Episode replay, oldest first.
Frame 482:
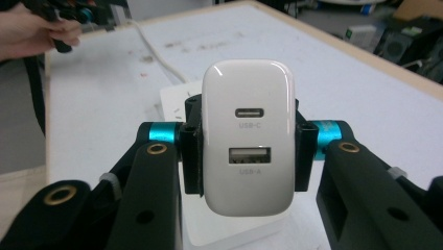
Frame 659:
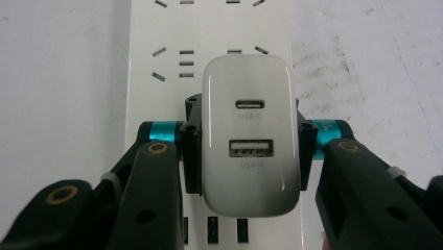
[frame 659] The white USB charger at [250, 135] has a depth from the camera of 8.3 centimetres.
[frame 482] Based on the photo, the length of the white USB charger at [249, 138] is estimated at 6.2 centimetres.
